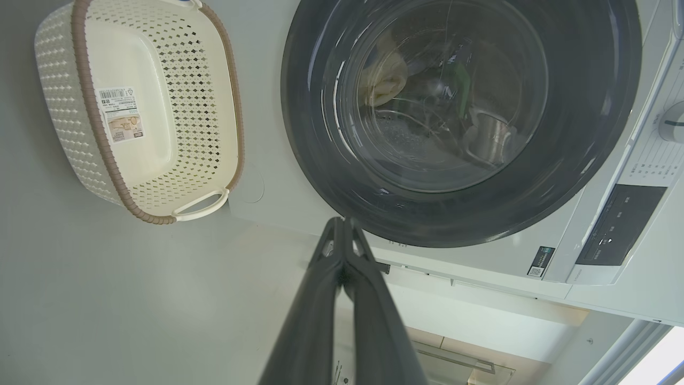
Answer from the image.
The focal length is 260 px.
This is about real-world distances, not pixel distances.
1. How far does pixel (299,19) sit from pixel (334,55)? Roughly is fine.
Pixel (334,55) and pixel (299,19) sit about 8cm from each other.
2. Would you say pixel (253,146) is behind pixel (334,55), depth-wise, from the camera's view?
Yes
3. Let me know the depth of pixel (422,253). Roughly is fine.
The distance between the lens and pixel (422,253) is 50cm.
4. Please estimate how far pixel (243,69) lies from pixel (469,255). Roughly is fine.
In the real scene, pixel (243,69) and pixel (469,255) are separated by 53cm, point to point.
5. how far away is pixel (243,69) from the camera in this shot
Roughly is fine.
From the lens, pixel (243,69) is about 45cm away.
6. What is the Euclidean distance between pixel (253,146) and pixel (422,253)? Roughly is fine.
A string stretched from pixel (253,146) to pixel (422,253) would measure 39cm.
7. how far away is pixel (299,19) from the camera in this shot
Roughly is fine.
The distance between the lens and pixel (299,19) is 37cm.
